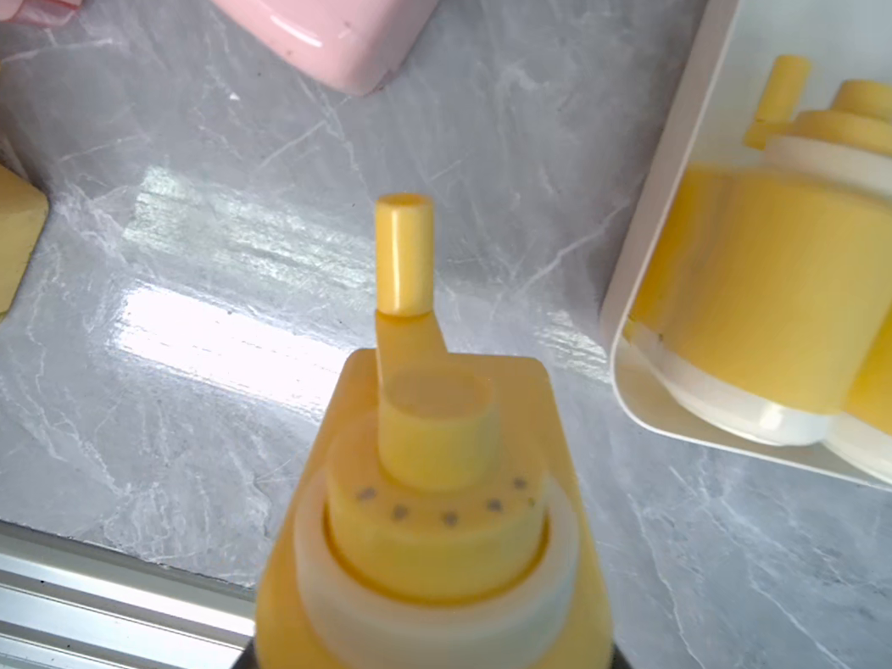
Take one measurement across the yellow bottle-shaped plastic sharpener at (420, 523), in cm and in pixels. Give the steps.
Actual size ≈ 3.8 cm
Edges: (286, 523), (586, 523)
Apparent size = 586 − 286 = 300 px
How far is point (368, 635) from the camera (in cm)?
6.1
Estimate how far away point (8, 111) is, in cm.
21.2
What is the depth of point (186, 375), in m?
0.241
